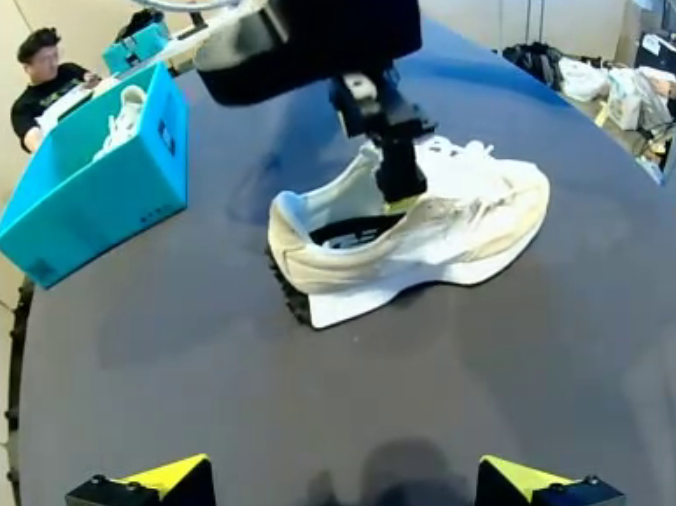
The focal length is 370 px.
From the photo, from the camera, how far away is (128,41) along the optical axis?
135.5 centimetres

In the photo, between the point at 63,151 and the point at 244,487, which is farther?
the point at 63,151

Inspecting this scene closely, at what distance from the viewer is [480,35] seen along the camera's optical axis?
199.7cm

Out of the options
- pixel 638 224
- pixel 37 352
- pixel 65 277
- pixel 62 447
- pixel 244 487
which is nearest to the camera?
pixel 244 487

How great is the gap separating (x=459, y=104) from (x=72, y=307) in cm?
66.1

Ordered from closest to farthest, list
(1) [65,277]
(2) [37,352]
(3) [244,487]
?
(3) [244,487], (2) [37,352], (1) [65,277]

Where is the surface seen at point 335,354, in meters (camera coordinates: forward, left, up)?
(0.321, 0.002, -0.090)

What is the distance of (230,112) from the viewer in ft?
2.164

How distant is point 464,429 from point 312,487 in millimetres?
132

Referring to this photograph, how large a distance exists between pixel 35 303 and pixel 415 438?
2.022ft

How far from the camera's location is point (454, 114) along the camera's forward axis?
1.711 ft

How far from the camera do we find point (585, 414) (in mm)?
240

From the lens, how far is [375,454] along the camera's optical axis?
0.852 ft

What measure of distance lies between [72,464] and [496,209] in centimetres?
52.3

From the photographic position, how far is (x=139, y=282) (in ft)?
1.416

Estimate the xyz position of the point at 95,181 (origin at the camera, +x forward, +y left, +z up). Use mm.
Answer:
(406, 314, 109)

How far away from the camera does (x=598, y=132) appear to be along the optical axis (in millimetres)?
462

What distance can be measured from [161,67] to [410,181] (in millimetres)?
618

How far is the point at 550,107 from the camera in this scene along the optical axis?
511 millimetres

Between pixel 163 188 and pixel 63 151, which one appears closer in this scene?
pixel 163 188

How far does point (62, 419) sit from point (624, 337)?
2.083 ft

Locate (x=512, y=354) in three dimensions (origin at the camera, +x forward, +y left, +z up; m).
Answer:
(0.288, -0.152, -0.084)

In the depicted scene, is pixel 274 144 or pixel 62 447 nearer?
pixel 62 447
